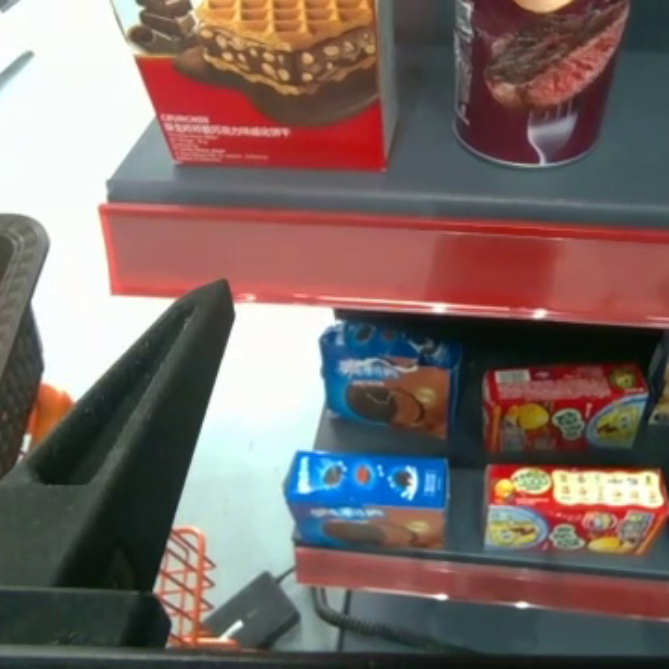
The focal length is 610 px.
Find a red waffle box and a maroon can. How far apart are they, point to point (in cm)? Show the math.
Red waffle box: pixel (268, 71), depth ≈ 22.5 cm
Maroon can: pixel (537, 45), depth ≈ 21.6 cm
Offset across the image ≈ 9.8 cm
Depth offset = 22.5 - 21.6 = 0.9 cm
Total distance = sqrt(offset across the image^2 + depth offset^2) = sqrt(9.8^2 + 0.9^2) = 9.8 cm
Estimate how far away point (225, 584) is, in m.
1.03
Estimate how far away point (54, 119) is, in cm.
192.2
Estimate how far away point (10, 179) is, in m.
1.75
